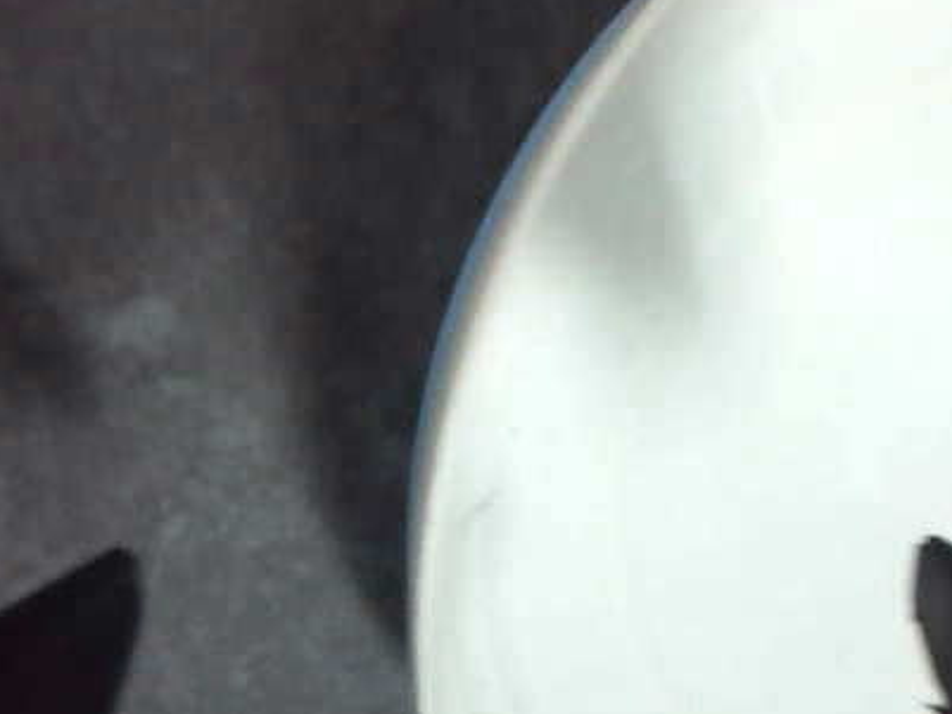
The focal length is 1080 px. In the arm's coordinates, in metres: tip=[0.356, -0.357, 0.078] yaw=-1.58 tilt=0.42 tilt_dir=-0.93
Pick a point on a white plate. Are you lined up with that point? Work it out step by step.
White plate: at (874, 252)
Where the gripper would land: (467, 505)
Error right in the image ≈ 0.076 m
Error up in the image ≈ 0.033 m
Image right, in the arm's axes = (cos(yaw), sin(yaw)) = (cos(-1.58), sin(-1.58)) = (-0.009, -1.000)
Image up, in the arm's axes = (-sin(yaw), cos(yaw)) = (1.000, -0.009)
Move = error right · image right + error up · image up = 0.076 · (-0.009, -1.000) + 0.033 · (1.000, -0.009) = (0.032, -0.076) m
Target = tip + move = (0.356, -0.357) + (0.032, -0.076) = (0.388, -0.433) m
Distance to move = √(0.032² + (-0.076)²) = 0.082 m
Lined up (within 0.02 m)? 0.082 ≥ 0.02, so no
